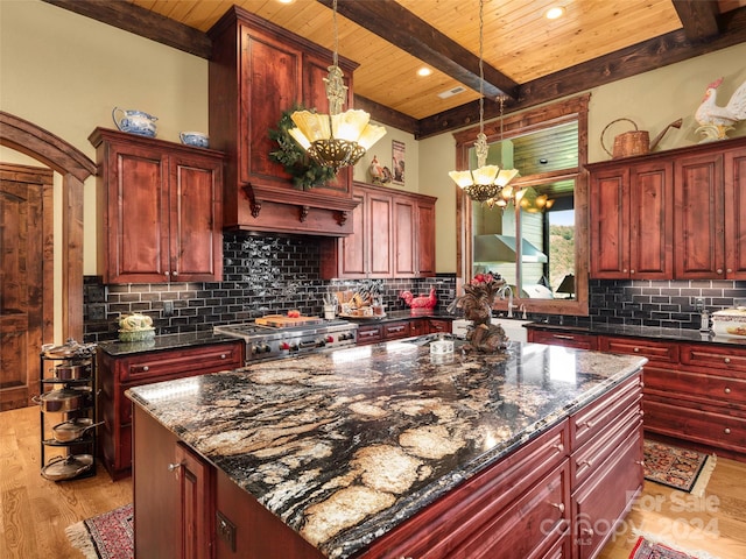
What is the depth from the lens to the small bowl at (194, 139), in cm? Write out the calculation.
Edges: (179, 137), (208, 141)
Physical size across the view ≈ 25.5 cm
Apparent size = √((208 − 179)² + (141 − 137)²) = 29 px
Focal length ≈ 430 px
Depth = focal length × physical size ÷ apparent size = 430 × 25.5 ÷ 29 = 378.1 cm
